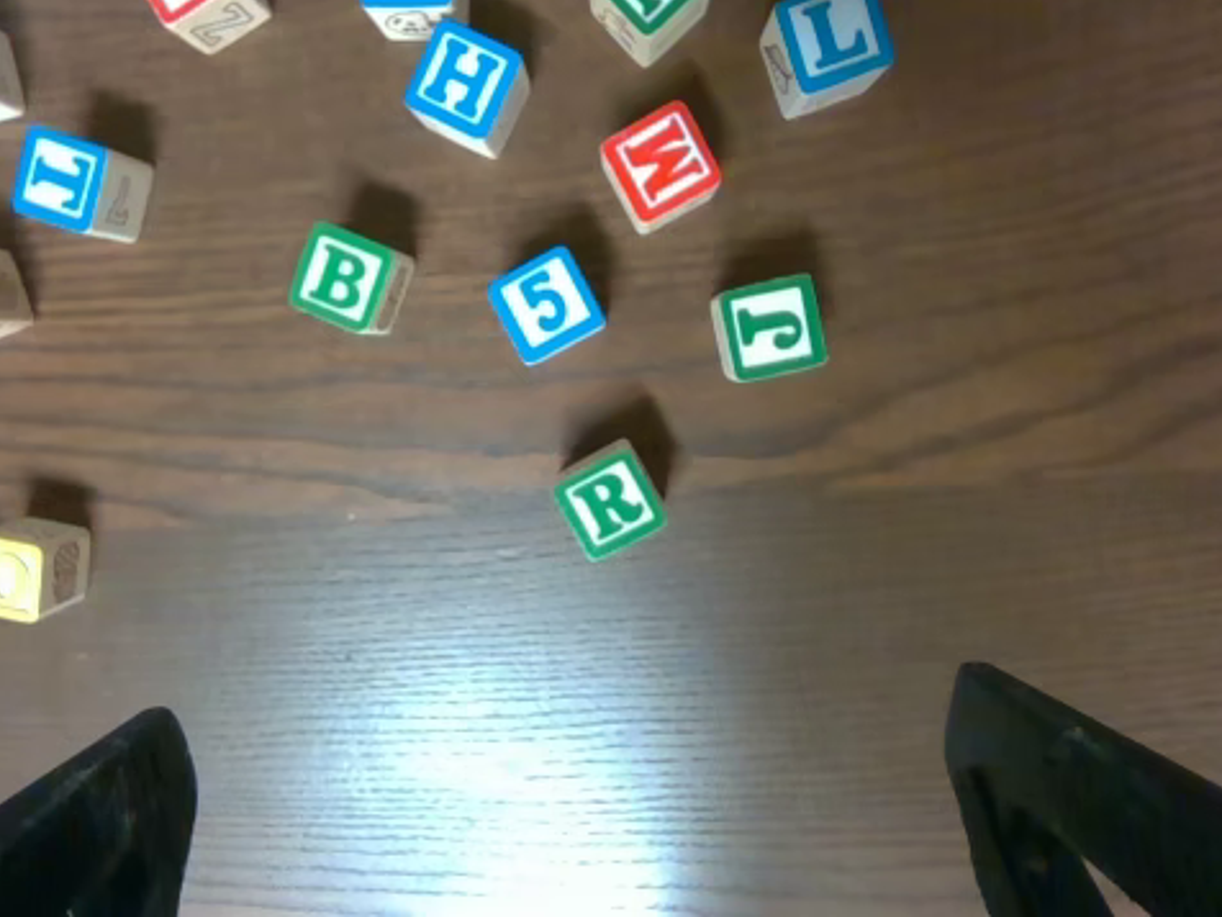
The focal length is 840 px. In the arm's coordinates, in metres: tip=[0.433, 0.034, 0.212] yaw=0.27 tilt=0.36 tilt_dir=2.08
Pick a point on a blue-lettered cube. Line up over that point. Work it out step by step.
Blue-lettered cube: pixel (83, 183)
Where the gripper would land: (593, 510)
Gap right in the picture ~ -0.176 m
Gap up in the picture ~ 0.110 m
Picture right, in the arm's axes = (cos(yaw), sin(yaw)) = (cos(0.27), sin(0.27)) = (0.964, 0.267)
Picture up, in the arm's axes = (-sin(yaw), cos(yaw)) = (-0.267, 0.964)
Move = gap right * picture right + gap up * picture up = -0.176 * (0.964, 0.267) + 0.110 * (-0.267, 0.964) = (-0.199, 0.059) m
New position = tip + move = (0.433, 0.034) + (-0.199, 0.059) = (0.234, 0.093) m
Distance to move = sqrt((-0.199)**2 + 0.059**2) = 0.208 m
Lined up before the move (within 0.02 m)? 0.208 >= 0.02, so no
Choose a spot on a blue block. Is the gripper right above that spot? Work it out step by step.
Blue block: pixel (545, 304)
Where the gripper would land: (593, 510)
Gap right in the picture ~ -0.016 m
Gap up in the picture ~ 0.069 m
Picture right, in the arm's axes = (cos(yaw), sin(yaw)) = (cos(0.27), sin(0.27)) = (0.964, 0.267)
Picture up, in the arm's axes = (-sin(yaw), cos(yaw)) = (-0.267, 0.964)
Move = gap right * picture right + gap up * picture up = -0.016 * (0.964, 0.267) + 0.069 * (-0.267, 0.964) = (-0.034, 0.062) m
New position = tip + move = (0.433, 0.034) + (-0.034, 0.062) = (0.399, 0.096) m
Distance to move = sqrt((-0.034)**2 + 0.062**2) = 0.071 m
Lined up (within 0.02 m)? 0.071 >= 0.02, so no
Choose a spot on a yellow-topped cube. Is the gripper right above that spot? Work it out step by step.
Yellow-topped cube: pixel (32, 553)
Where the gripper would land: (593, 510)
Gap right in the picture ~ -0.206 m
Gap up in the picture ~ -0.022 m
Picture right, in the arm's axes = (cos(yaw), sin(yaw)) = (cos(0.27), sin(0.27)) = (0.964, 0.267)
Picture up, in the arm's axes = (-sin(yaw), cos(yaw)) = (-0.267, 0.964)
Move = gap right * picture right + gap up * picture up = -0.206 * (0.964, 0.267) + (-0.022) * (-0.267, 0.964) = (-0.193, -0.076) m
New position = tip + move = (0.433, 0.034) + (-0.193, -0.076) = (0.240, -0.042) m
Distance to move = sqrt((-0.193)**2 + (-0.076)**2) = 0.207 m
Lined up (within 0.02 m)? 0.207 >= 0.02, so no
